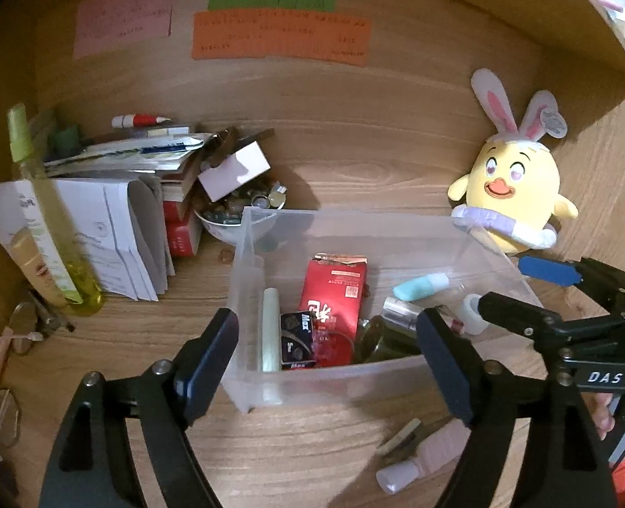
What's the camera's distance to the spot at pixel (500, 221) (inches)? Around 11 inches.
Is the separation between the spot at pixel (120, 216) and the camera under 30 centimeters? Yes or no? Yes.
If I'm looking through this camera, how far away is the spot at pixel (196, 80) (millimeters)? Somewhere near 251 millimeters.
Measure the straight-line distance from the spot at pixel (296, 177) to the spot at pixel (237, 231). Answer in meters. ~0.13 meters
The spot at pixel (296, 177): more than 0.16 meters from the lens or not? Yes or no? Yes.
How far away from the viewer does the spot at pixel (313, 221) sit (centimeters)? It's about 26 centimeters away.
